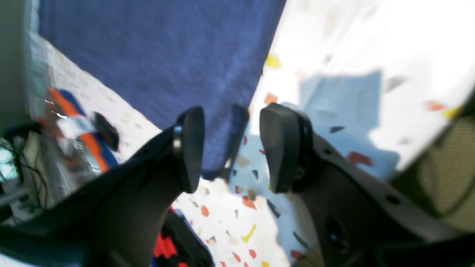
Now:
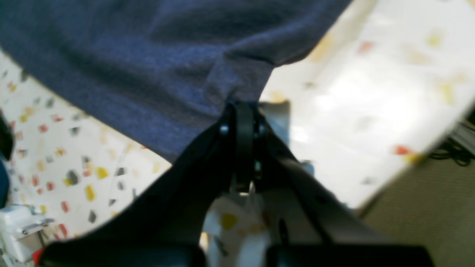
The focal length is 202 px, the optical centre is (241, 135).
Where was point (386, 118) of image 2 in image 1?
[416, 75]
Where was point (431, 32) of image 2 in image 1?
out of view
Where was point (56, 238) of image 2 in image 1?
hidden
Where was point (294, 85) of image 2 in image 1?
[317, 61]
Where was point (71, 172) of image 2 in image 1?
hidden
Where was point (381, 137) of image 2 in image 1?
[413, 95]
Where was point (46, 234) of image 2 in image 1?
hidden
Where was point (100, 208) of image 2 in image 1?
hidden
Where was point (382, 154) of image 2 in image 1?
[417, 112]
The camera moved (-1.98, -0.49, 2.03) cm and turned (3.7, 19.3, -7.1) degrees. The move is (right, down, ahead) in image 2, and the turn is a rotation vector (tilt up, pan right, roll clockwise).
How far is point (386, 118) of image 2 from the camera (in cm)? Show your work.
Match in image 1: (416, 75)
Lens distortion: small
Without the rotation = (416, 75) rotated by (-3.7, -19.3, 7.1) degrees = (324, 113)
Parallax in x = 324 − 386 = -62 px
Pixels from centre = 324 − 241 = 83 px
Depth = (focal length × move right − pixels from centre × move ahead) ÷ parallax = (202 × (-1.98) − 83 × 2.03) ÷ (-62) = (-399.96 − 168.49) ÷ (-62) = -568.45 ÷ (-62) = 9.2 cm
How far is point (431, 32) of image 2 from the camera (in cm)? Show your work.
Match in image 1: out of view, so can't triangulate
Depth ≈ 8.2 cm
